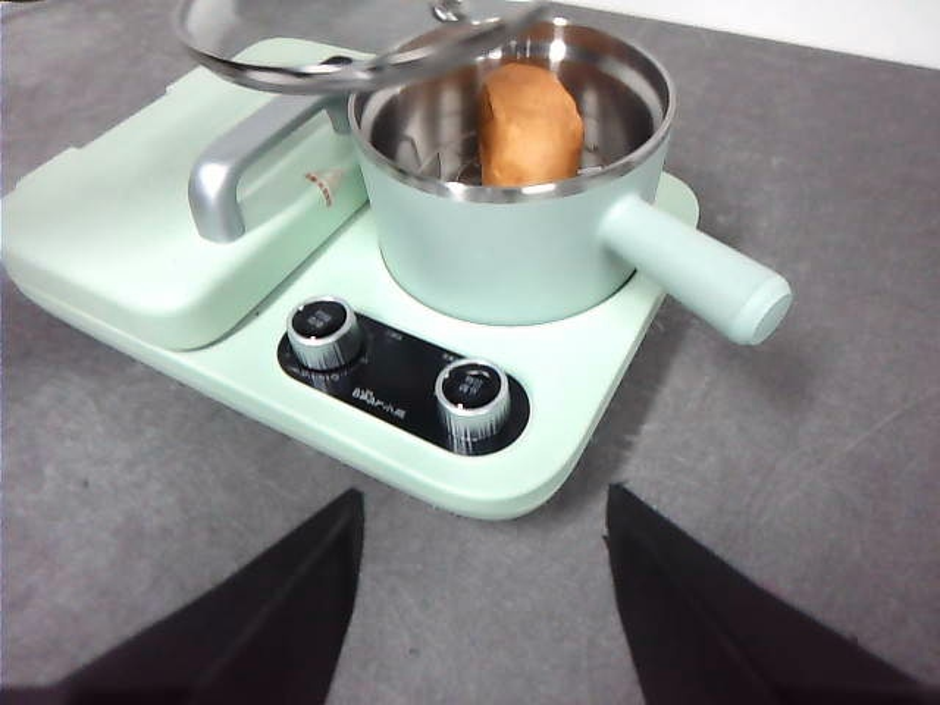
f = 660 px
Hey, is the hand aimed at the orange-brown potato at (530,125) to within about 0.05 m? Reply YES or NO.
NO.
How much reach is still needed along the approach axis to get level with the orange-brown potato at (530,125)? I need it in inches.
Approximately 8.9 in.
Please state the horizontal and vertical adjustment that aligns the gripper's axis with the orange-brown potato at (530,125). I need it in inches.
0.9 in to the right, 2.3 in up.
